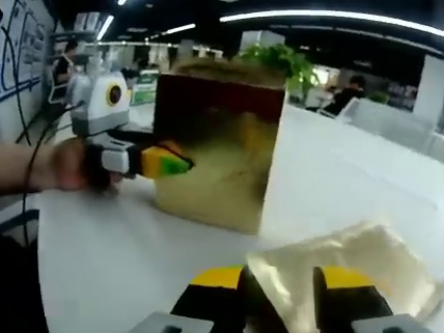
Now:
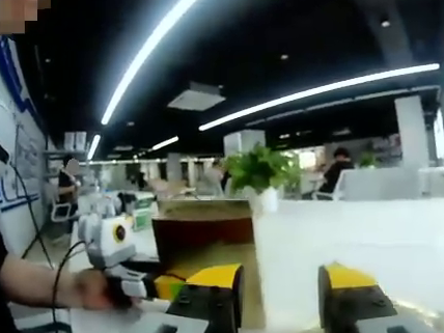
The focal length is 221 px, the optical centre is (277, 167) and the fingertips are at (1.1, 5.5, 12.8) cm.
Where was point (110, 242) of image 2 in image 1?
[100, 104]
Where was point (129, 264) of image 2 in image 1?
[116, 133]
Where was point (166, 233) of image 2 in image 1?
[172, 93]
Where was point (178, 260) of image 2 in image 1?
[178, 130]
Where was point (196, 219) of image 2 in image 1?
[215, 79]
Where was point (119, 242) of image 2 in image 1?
[111, 105]
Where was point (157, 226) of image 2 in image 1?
[162, 85]
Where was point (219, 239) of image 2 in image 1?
[237, 109]
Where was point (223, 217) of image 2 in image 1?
[248, 83]
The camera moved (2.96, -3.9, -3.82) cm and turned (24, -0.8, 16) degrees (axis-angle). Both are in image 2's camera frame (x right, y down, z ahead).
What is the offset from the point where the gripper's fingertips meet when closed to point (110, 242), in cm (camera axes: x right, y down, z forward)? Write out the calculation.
In image 1: (100, 104)
Lens distortion: too large to triangulate
Depth: about 22.3 cm
Right of the camera: about -22.8 cm
Down from the camera: about 10.2 cm
Offset = (right, down, depth) - fingertips = (-22.8, 10.2, 22.3) - (1.1, 5.5, 12.8) = (-23.9, 4.7, 9.5) cm
If I closed now, would that point be between the fingertips? no
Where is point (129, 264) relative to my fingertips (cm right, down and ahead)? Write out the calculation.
In image 1: (116, 133)
Lens distortion: too large to triangulate
Depth: about 24.1 cm
Right of the camera: about -21.4 cm
Down from the camera: about 13.9 cm
Offset = (right, down, depth) - fingertips = (-21.4, 13.9, 24.1) - (1.1, 5.5, 12.8) = (-22.5, 8.4, 11.3) cm
If I closed now, would that point be between the fingertips? no
